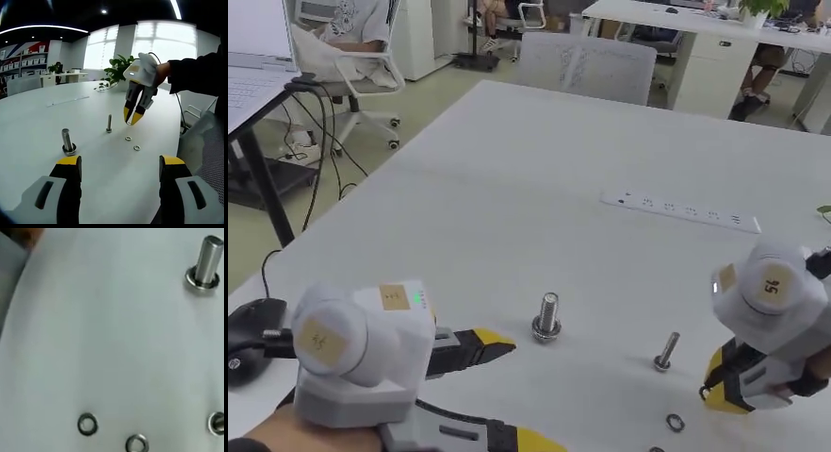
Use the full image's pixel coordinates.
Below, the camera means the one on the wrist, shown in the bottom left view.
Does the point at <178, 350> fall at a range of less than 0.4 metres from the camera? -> Yes
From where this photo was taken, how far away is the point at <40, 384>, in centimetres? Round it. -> Around 19 centimetres
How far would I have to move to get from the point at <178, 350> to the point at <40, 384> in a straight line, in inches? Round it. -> Around 5 inches
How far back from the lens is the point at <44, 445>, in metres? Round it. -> Around 0.16 metres
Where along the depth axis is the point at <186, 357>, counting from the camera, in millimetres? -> Around 172 millimetres
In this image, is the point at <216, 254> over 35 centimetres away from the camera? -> No
